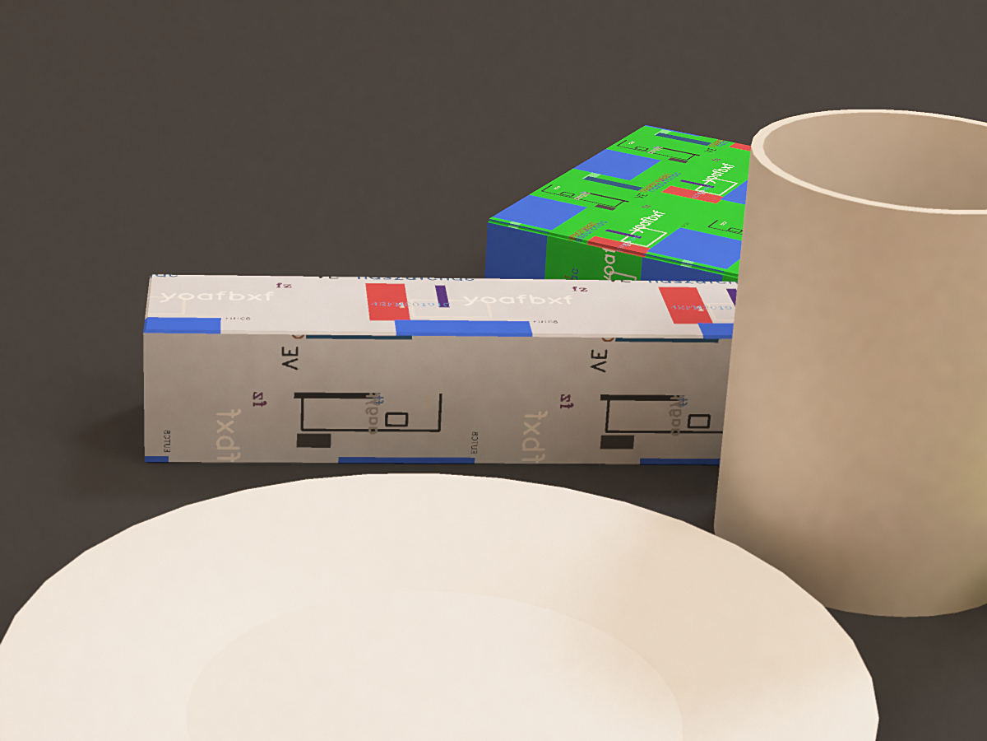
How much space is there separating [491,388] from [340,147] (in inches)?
11.83

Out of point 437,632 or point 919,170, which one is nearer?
point 437,632

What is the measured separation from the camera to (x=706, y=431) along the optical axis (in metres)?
0.683

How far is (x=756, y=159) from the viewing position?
0.598 meters

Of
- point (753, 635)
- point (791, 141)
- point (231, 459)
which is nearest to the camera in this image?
point (753, 635)

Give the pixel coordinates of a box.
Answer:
(435, 370)

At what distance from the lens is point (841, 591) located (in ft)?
1.997

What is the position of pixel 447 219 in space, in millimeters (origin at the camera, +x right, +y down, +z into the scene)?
(-18, -57, 875)

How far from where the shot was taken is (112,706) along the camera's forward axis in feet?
1.741

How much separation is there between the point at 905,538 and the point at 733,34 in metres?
0.582

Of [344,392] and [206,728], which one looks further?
[344,392]

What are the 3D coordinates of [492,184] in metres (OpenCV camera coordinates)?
(0.000, -0.073, 0.915)

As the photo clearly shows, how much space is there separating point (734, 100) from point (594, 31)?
0.397 ft

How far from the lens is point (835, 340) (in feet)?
1.918

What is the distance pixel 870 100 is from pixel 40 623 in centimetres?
59.9

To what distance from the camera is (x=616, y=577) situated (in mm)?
600

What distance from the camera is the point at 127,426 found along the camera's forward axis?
693 millimetres

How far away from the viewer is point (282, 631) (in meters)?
0.578
